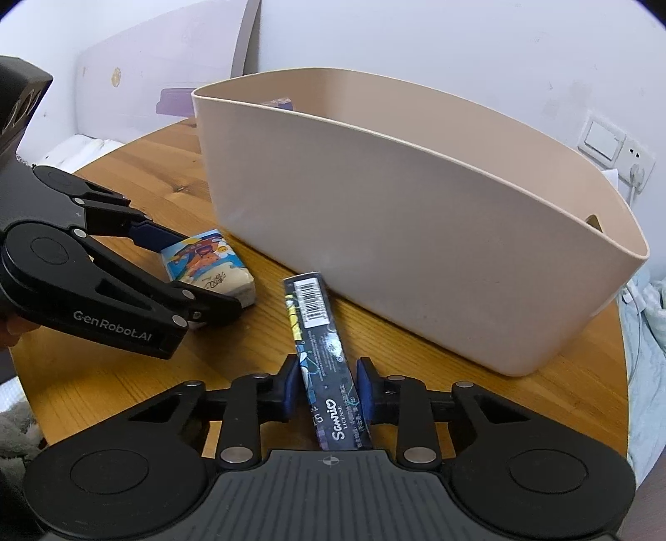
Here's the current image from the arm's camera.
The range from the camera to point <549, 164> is 22.1 cm.
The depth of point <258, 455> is 5.8 cm.
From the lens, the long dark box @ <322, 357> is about 13.3 cm away.
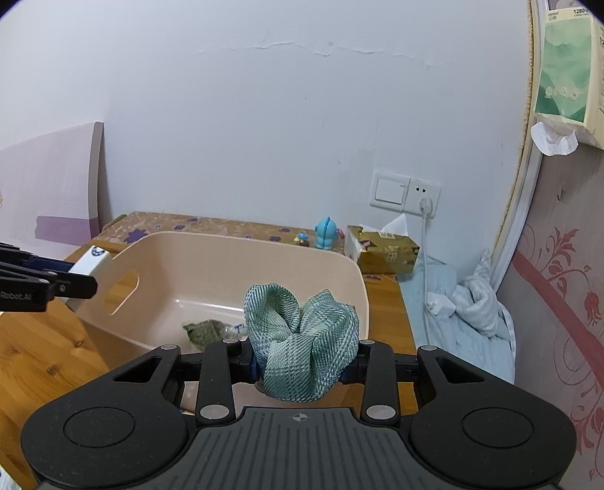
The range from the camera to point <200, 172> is 68.0 cm.
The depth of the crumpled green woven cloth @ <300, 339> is 9.8 cm.
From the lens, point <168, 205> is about 73.8 cm away.
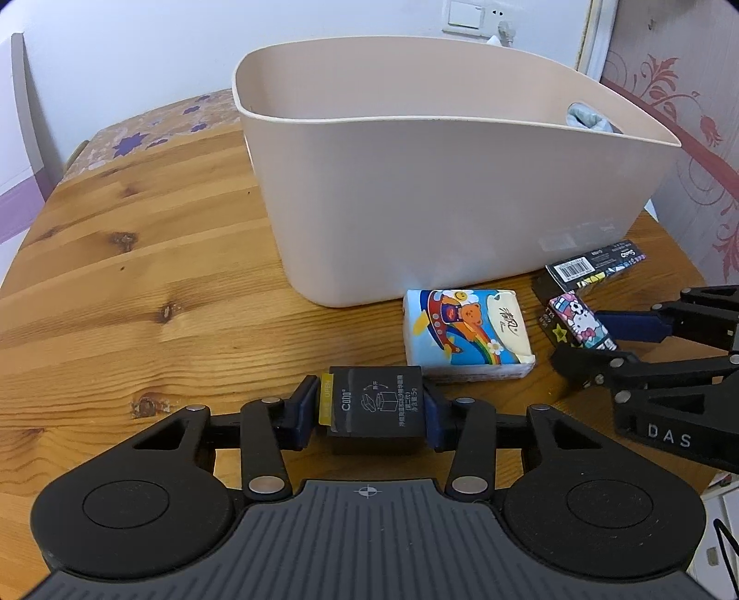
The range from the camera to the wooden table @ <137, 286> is 21.1 cm.
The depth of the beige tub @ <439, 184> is 12.8 cm.
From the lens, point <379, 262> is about 16.2 cm away.
